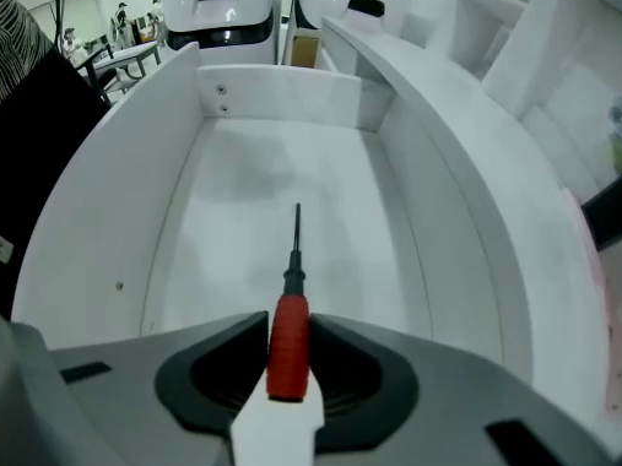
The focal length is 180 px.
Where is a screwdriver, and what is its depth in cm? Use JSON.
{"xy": [291, 331], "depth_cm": 10.5}
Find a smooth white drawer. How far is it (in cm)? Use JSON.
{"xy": [215, 96], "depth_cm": 22.7}
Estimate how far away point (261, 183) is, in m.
0.210
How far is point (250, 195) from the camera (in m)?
0.201
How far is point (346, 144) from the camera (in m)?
0.259
